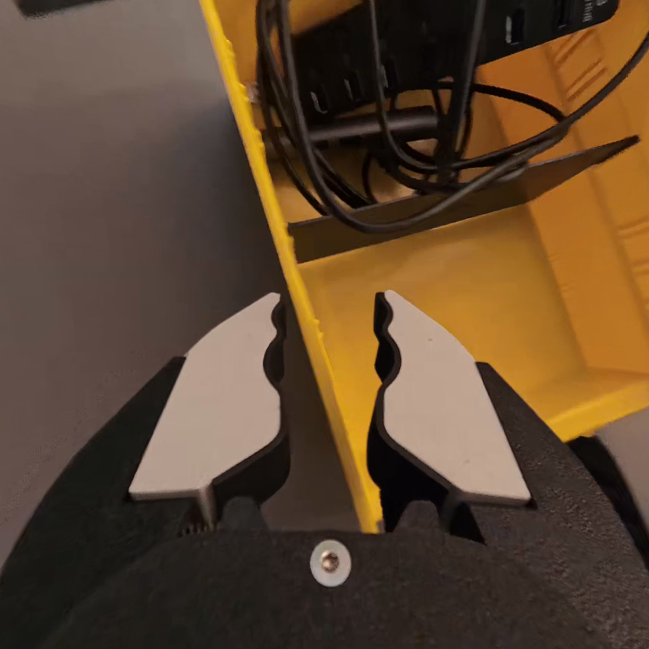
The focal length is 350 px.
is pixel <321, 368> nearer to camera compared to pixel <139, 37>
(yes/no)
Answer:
Yes
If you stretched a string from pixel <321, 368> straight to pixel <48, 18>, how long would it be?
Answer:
Approx. 11.8 in
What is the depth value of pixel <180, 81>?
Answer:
Approx. 9.4 in
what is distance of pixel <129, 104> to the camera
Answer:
Approx. 9.2 in
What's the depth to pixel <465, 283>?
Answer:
Approx. 9.7 in
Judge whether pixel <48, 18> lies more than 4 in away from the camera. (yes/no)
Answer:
Yes
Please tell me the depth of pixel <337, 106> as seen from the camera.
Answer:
Approx. 8.1 in
